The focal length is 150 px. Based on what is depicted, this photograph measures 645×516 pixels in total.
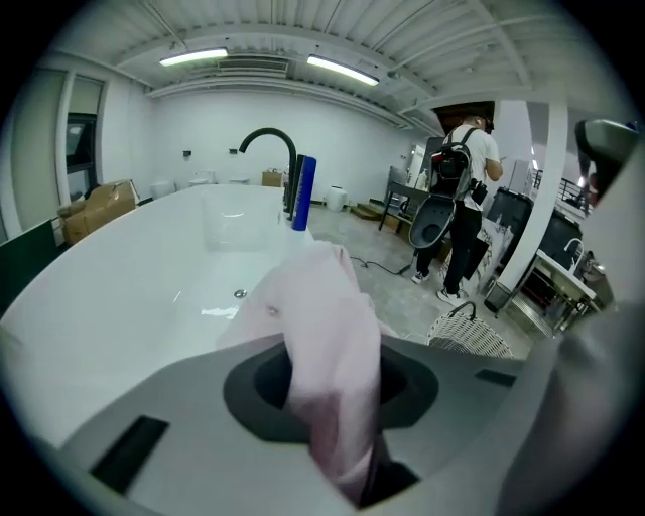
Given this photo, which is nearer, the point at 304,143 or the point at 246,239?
the point at 246,239

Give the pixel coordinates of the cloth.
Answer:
(324,301)

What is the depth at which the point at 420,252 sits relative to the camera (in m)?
1.28

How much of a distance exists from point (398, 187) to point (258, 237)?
2.18m

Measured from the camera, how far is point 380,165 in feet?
11.73

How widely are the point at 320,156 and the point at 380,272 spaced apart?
307.3 centimetres

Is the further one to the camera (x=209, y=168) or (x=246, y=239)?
(x=209, y=168)

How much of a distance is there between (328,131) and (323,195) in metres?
1.50

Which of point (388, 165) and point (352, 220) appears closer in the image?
point (352, 220)

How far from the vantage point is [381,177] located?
376.2cm

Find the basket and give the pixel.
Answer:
(470, 332)

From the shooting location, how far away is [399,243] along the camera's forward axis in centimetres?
225.8

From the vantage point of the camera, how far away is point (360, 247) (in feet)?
6.00

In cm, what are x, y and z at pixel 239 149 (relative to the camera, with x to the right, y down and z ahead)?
(-30.2, -37.0, 42.0)

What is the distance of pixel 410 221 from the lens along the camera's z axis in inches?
88.72

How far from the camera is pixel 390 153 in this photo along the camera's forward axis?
3443 millimetres

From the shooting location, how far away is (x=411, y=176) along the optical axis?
150.06 inches

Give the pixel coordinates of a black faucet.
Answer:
(293, 161)

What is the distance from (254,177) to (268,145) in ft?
2.53

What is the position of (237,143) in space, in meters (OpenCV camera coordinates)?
(-1.897, -2.405, 2.519)
